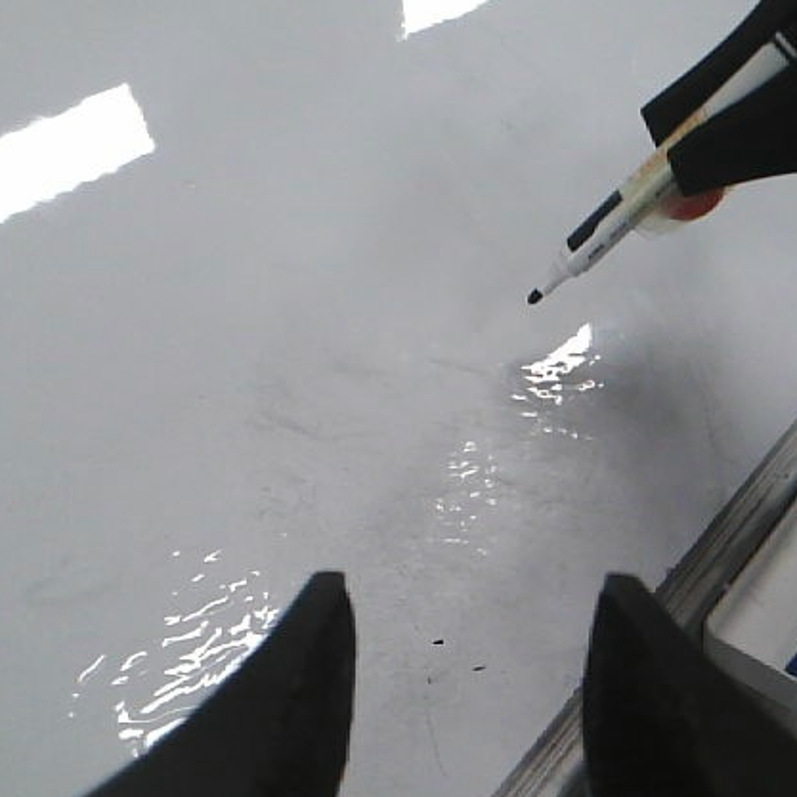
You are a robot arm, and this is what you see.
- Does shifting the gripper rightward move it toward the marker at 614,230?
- yes
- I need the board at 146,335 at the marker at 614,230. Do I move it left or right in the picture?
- right
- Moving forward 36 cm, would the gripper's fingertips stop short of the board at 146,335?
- no
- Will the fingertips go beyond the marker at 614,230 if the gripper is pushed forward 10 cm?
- no
